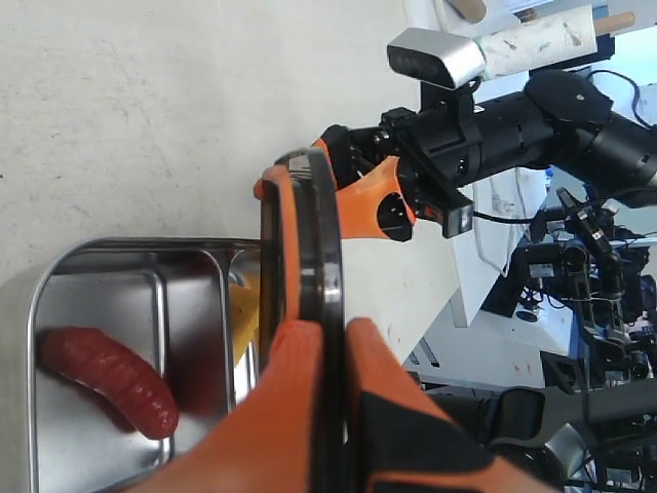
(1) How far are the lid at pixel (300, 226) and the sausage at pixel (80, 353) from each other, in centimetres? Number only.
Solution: 19.4
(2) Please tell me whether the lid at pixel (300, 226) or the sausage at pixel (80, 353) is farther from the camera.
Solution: sausage
